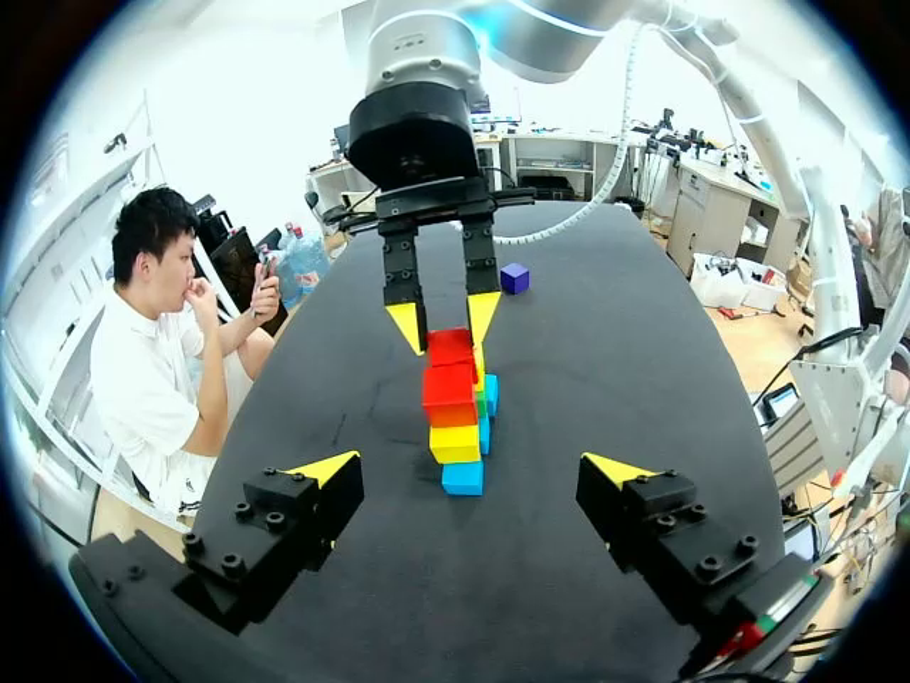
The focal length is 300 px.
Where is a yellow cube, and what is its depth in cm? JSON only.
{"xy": [452, 444], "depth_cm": 18.5}
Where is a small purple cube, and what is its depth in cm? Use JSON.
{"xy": [514, 276], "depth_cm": 40.6}
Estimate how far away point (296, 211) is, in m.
2.178
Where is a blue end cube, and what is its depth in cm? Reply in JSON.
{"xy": [462, 477], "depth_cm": 22.5}
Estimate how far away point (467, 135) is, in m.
0.127
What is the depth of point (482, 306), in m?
0.187
